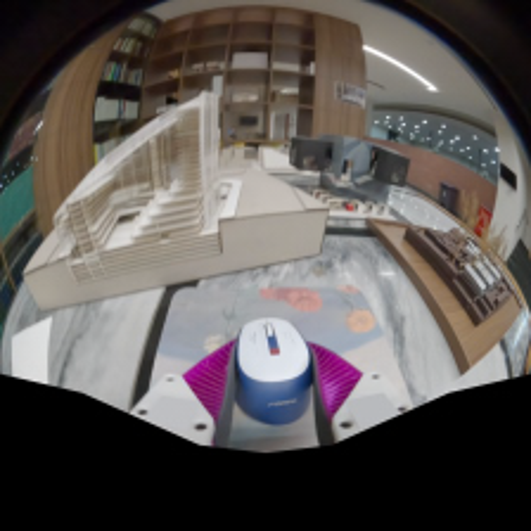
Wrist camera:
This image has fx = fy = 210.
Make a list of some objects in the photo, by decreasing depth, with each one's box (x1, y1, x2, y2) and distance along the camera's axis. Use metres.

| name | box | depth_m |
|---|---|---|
| black computer monitor | [289, 137, 334, 171] | 0.506 |
| black computer monitor | [370, 147, 410, 185] | 0.411 |
| floral mouse pad | [152, 287, 382, 384] | 0.228 |
| white architectural model | [24, 92, 327, 308] | 0.221 |

